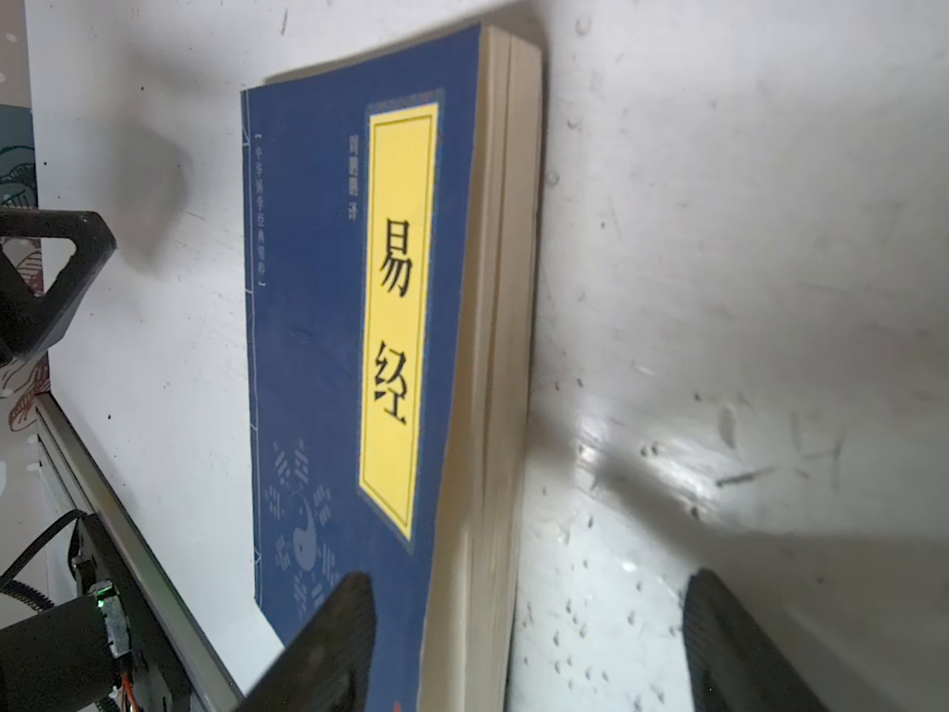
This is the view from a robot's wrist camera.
Operator: Does the TCP fall short of the book after 1.1 in along its heading?
Robot: Yes
Operator: In image space from the wrist cam, does the gripper go up or down toward the book?
Robot: Up
Operator: Looking at the image, does the book sit to the right of the end effector?
Robot: No
